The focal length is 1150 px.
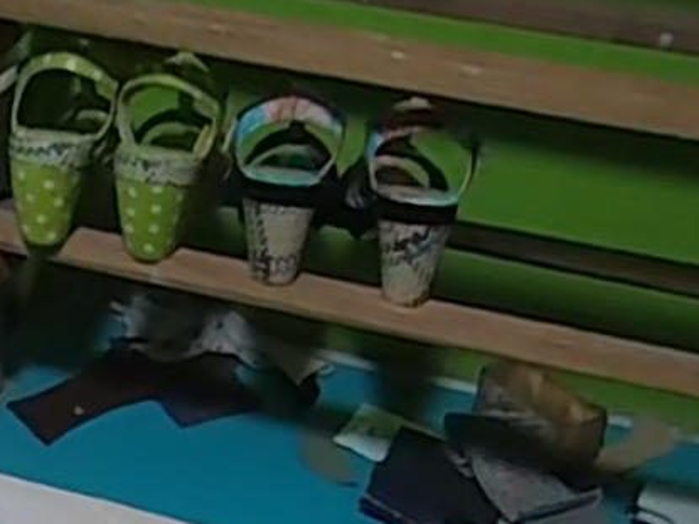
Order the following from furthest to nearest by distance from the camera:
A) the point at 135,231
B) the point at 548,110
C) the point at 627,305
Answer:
the point at 627,305 → the point at 135,231 → the point at 548,110

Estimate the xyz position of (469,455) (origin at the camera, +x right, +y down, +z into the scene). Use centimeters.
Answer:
(11.2, 18.3, 109.6)

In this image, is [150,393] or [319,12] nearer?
[319,12]

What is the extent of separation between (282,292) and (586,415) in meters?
0.431

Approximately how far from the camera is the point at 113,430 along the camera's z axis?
1.094 m

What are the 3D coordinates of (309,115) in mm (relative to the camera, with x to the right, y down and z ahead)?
(-31, -108, 857)

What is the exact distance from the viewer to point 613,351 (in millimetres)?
866

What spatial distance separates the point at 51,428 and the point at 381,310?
1.265 feet

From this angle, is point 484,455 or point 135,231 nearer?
point 135,231

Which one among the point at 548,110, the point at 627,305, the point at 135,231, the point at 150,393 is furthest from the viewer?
the point at 150,393

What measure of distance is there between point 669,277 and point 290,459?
38.5 cm

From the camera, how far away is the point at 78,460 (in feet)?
3.532

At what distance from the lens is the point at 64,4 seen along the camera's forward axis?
2.657ft

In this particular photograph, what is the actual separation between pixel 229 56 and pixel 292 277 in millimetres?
172

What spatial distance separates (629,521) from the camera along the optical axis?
106.3cm

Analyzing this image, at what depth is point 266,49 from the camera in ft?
2.652

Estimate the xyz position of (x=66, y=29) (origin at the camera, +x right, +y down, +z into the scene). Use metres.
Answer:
(-0.203, -0.167, 0.818)

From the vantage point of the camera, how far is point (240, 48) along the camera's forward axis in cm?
81.1

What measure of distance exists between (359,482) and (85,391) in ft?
0.937

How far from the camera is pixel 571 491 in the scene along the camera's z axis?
109.7cm

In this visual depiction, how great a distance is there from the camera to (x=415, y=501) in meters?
1.031

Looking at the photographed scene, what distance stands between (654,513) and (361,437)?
0.277 metres

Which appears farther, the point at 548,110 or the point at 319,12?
the point at 319,12
